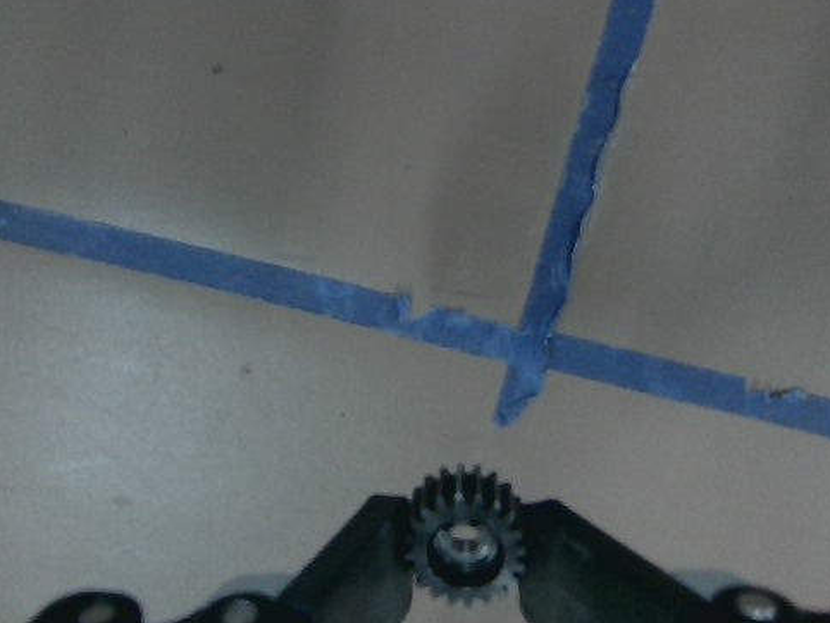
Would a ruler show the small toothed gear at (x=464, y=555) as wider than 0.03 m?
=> Nope
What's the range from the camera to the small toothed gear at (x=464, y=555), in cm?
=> Roughly 14.4 cm
